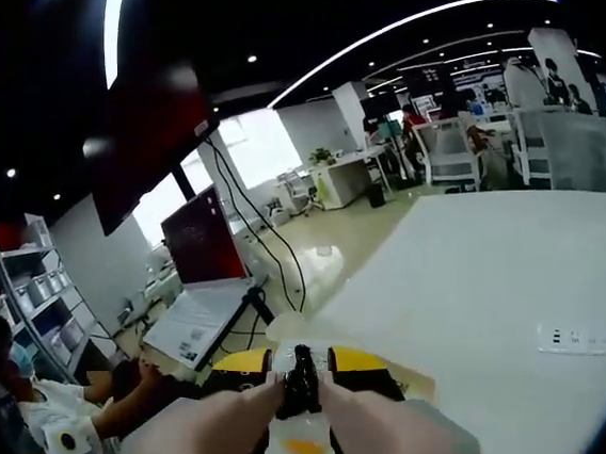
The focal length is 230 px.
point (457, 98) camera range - 1.359 m
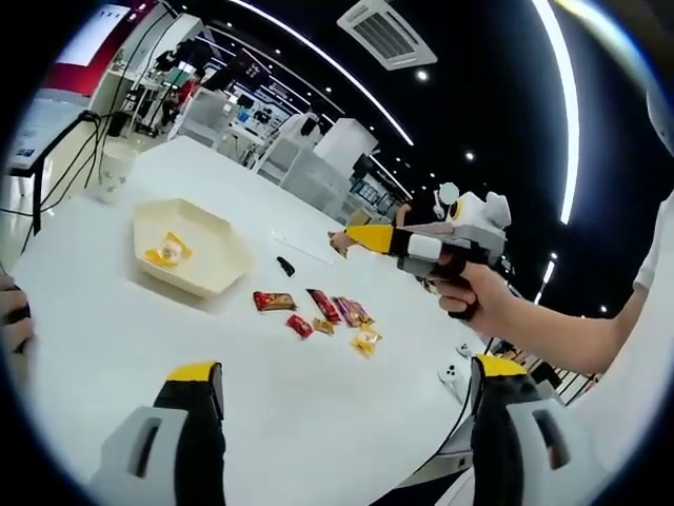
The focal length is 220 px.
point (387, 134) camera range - 4.761 m
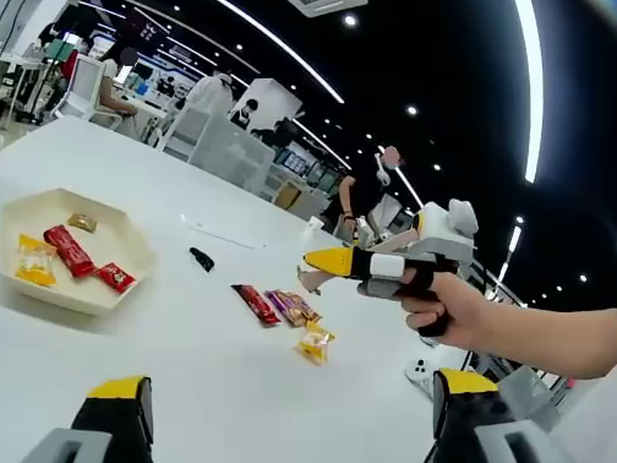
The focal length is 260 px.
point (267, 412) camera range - 0.216 m
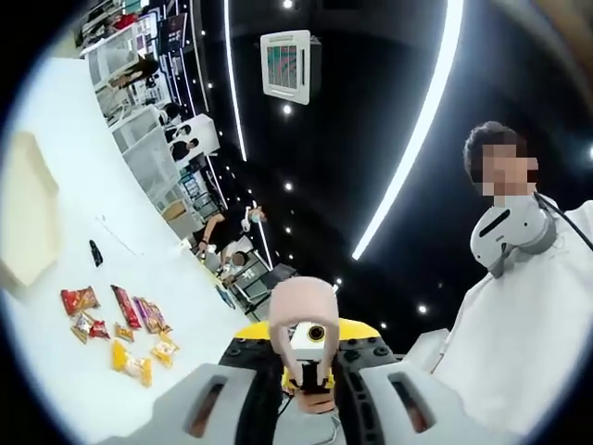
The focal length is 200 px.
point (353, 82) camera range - 1.680 m
